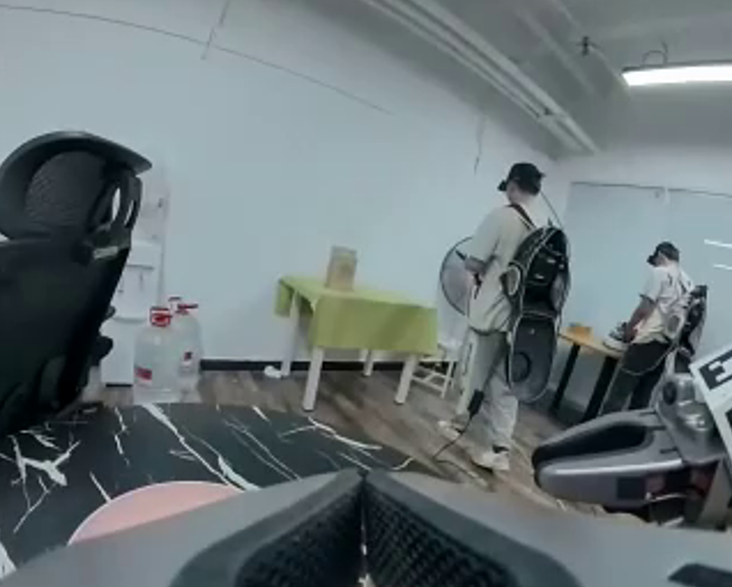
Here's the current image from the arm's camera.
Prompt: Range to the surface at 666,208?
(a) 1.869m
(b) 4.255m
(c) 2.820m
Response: c

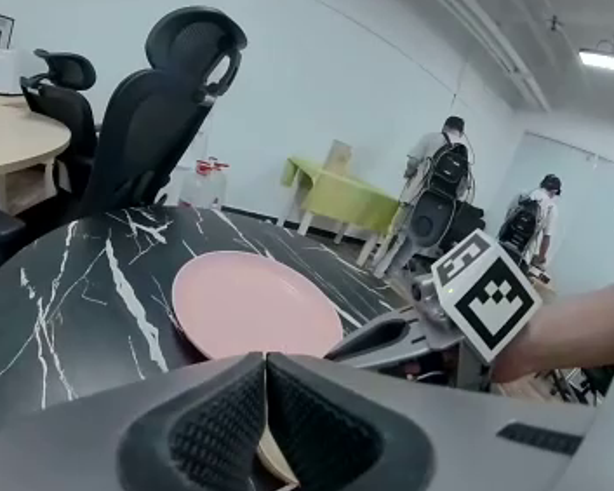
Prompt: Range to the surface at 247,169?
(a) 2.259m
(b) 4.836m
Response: a

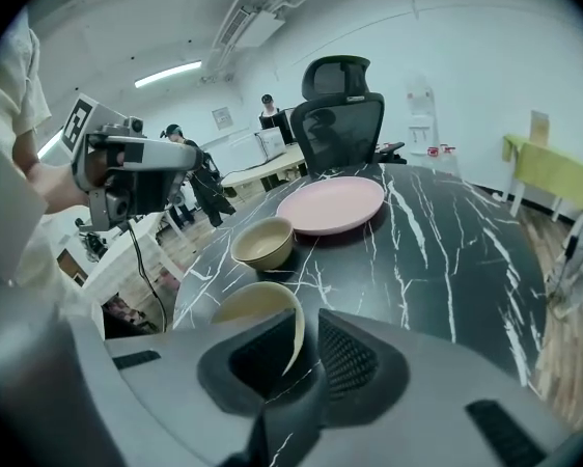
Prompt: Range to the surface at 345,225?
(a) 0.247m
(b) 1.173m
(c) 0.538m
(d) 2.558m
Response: a

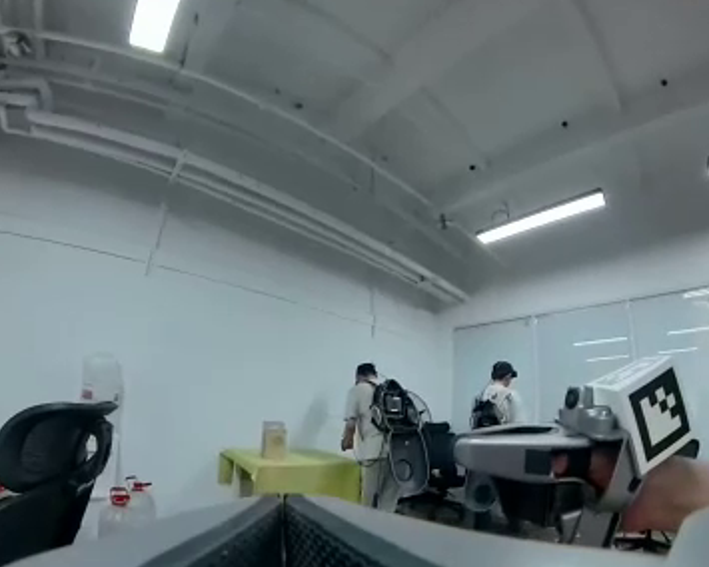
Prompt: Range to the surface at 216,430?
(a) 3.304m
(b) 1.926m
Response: b

